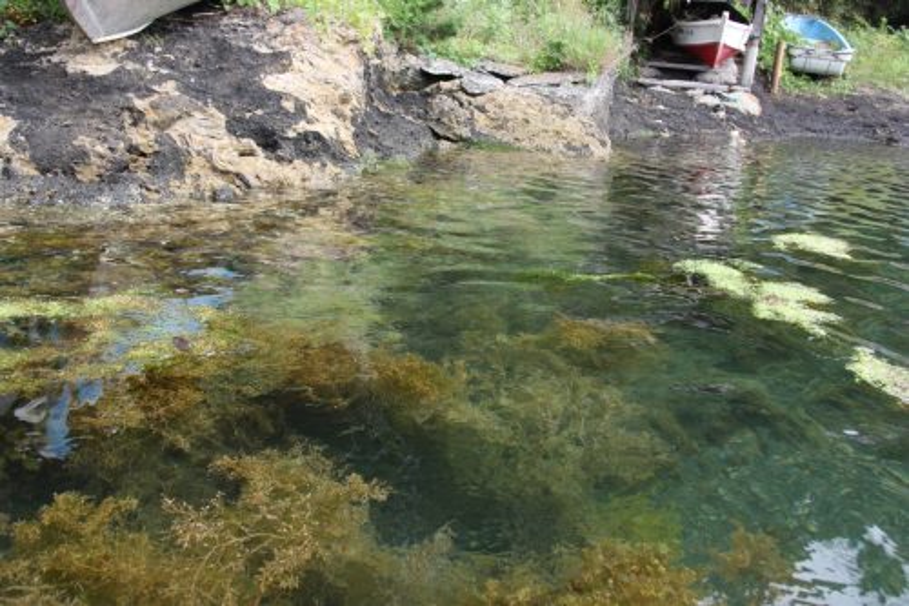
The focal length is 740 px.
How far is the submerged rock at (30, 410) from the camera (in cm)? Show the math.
Opposite edges: (14, 416), (48, 398)
True size: about 15.8 cm
Apparent size = sqrt((48 - 14)^2 + (416 - 398)^2) = 38 px
Distance = focal length * true size / apparent size = 740 * 15.8 / 38 = 307.7 cm
